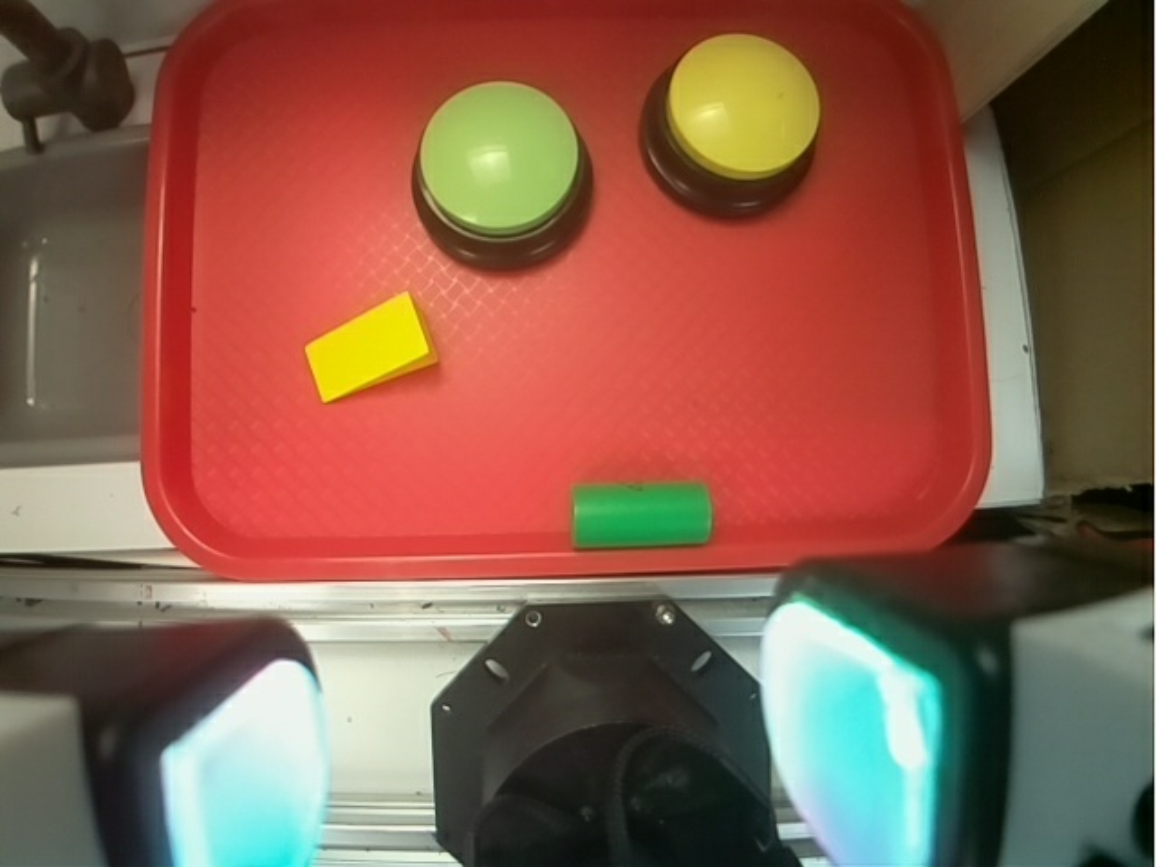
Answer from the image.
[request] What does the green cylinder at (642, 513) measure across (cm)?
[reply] 2.9 centimeters.
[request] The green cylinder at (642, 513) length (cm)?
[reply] 6.2 centimeters.
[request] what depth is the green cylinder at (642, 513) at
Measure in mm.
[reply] 267 millimeters.
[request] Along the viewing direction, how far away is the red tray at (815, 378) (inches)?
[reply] 11.7 inches.
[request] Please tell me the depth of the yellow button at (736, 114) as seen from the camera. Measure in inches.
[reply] 10.3 inches.
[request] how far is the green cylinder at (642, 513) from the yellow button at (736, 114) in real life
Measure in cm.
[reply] 18.4 centimeters.
